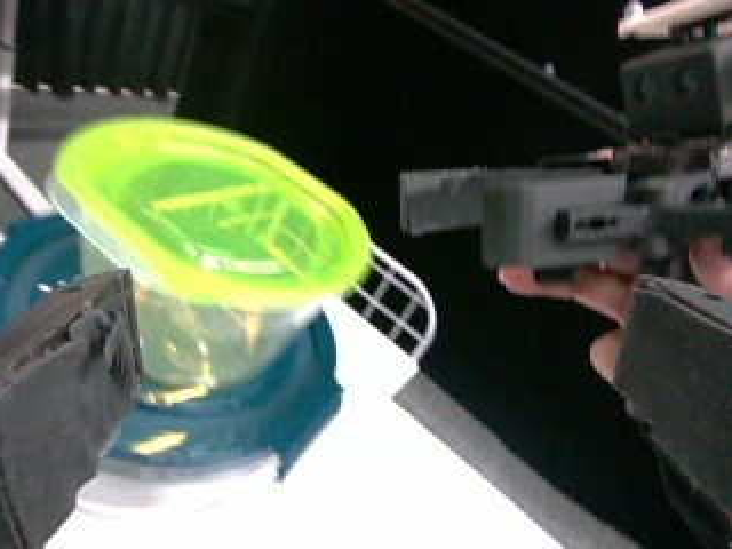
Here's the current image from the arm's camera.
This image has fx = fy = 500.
Prompt: Ranking the spot at pixel (321, 101) and the spot at pixel (694, 451) by distance from the camera, which comes out farther?
Response: the spot at pixel (321, 101)

Prompt: How far is the spot at pixel (559, 474) from me, looking through this camera in m? Roughly is fine.
Response: 1.3 m

Prompt: Judging from the image, how far is the spot at pixel (559, 474) from the spot at pixel (561, 328) in m? Roughly is fine.
Response: 0.4 m

